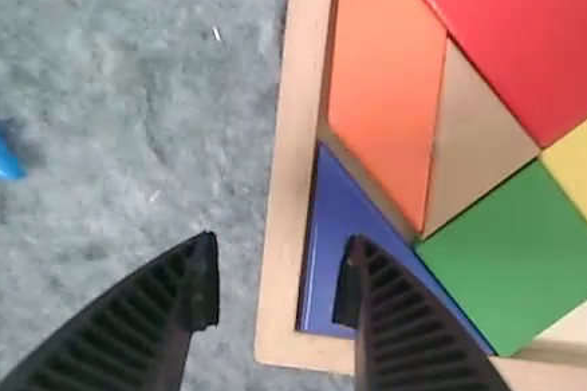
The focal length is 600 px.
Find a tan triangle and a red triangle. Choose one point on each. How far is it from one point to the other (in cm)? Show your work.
Tan triangle: pixel (481, 147), depth ≈ 14.3 cm
Red triangle: pixel (564, 14), depth ≈ 13.5 cm
Difference in the image plane ≈ 3.4 cm
Depth difference = 14.3 − 13.5 = 0.8 cm
Total distance = √(difference in the image plane² + depth difference²) = √(3.4² + 0.8²) = 3.5 cm
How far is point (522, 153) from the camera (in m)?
0.142
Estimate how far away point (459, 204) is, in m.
0.146
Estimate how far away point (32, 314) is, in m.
0.168
